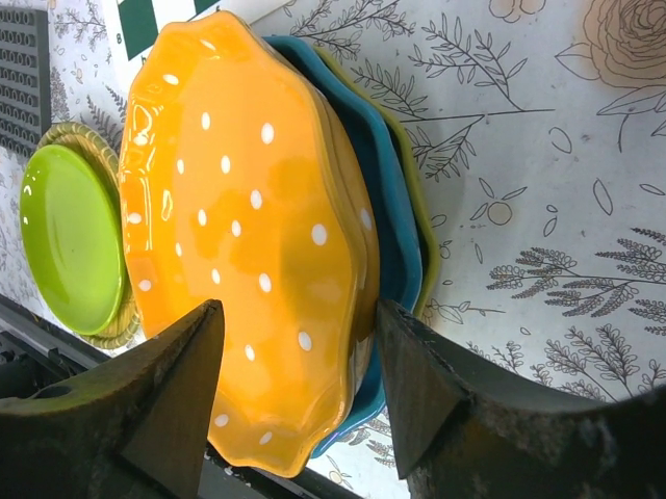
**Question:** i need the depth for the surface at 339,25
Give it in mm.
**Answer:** 206 millimetres

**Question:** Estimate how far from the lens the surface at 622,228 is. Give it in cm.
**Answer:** 16.1 centimetres

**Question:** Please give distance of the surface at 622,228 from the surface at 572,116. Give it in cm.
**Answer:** 4.2 centimetres

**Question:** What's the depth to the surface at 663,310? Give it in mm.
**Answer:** 159 millimetres

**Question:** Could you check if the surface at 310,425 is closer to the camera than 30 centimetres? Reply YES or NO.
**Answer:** YES

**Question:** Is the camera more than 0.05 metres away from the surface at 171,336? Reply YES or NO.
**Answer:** YES

